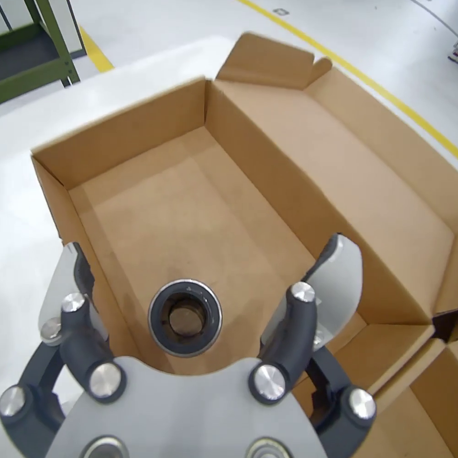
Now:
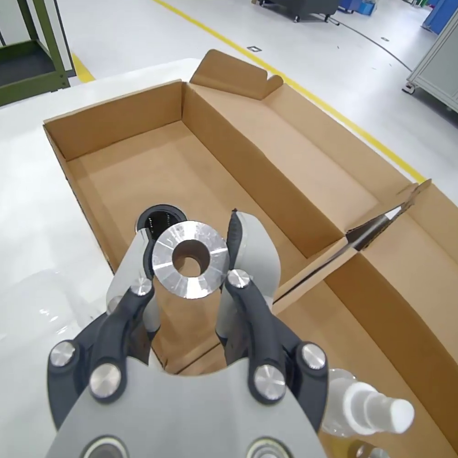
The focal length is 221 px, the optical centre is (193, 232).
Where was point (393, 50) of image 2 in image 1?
[437, 11]
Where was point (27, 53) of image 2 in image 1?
[32, 38]
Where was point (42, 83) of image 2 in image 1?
[47, 73]
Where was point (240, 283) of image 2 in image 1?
moved
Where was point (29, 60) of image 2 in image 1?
[34, 45]
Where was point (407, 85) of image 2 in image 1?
[454, 52]
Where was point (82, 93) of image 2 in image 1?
[86, 96]
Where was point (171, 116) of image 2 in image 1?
[191, 122]
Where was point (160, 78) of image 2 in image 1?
[176, 66]
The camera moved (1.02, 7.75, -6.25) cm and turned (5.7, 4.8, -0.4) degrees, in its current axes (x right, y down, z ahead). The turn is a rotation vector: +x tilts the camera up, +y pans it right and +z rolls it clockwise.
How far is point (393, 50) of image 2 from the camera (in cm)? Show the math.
Same point in image 1: (437, 11)
Lens distortion: too large to triangulate
Depth by eye ~ 237.9 cm
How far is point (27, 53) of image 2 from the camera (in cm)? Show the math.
Same point in image 1: (32, 38)
Lens distortion: too large to triangulate
Depth by eye ~ 85.5 cm
